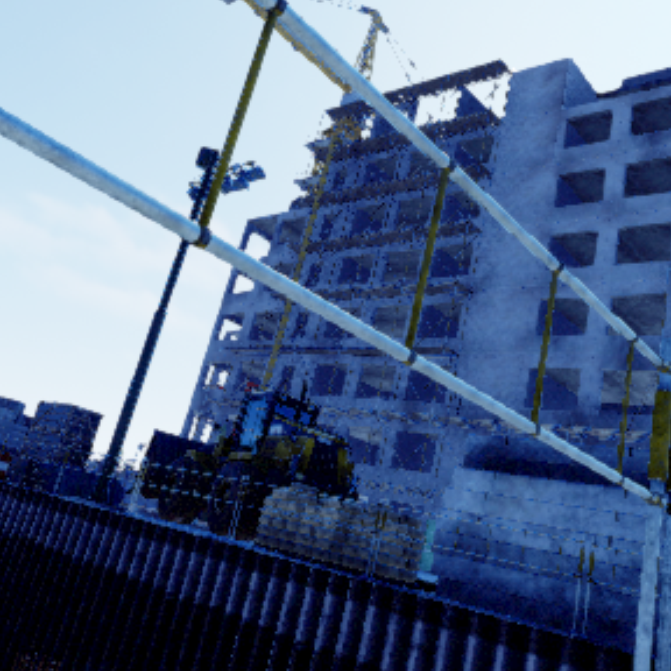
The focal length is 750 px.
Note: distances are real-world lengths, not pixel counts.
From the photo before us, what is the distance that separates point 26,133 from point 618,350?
3910 centimetres

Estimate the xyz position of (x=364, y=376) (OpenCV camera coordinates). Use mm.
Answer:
(2134, 2675, 53558)

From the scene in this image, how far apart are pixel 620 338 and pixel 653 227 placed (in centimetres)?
700

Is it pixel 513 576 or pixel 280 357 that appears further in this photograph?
pixel 280 357

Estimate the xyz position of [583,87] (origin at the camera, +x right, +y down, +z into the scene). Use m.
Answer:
(16.29, -16.37, 47.19)

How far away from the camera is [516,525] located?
1270cm

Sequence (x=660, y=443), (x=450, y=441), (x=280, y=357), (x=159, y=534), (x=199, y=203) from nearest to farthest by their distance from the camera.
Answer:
(x=660, y=443) < (x=159, y=534) < (x=199, y=203) < (x=450, y=441) < (x=280, y=357)

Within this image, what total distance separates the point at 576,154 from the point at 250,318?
27.1 m

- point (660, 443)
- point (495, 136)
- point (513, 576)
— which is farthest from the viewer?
point (495, 136)

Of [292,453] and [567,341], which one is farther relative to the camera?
[567,341]

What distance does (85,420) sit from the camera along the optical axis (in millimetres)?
24387

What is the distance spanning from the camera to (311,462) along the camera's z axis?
19.5m

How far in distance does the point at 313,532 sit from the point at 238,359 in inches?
1632

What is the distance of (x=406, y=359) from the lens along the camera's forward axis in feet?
5.51

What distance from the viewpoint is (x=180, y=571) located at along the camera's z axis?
16766mm

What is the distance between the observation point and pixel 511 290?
140 ft

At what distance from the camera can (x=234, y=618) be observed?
1528 cm

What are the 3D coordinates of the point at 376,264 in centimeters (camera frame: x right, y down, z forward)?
(282, -502, 5042)

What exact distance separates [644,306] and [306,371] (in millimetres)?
22109

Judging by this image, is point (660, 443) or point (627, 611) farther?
point (627, 611)

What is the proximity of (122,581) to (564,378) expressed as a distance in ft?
99.8

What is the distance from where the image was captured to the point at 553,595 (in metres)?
11.9

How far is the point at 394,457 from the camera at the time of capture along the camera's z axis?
146 ft
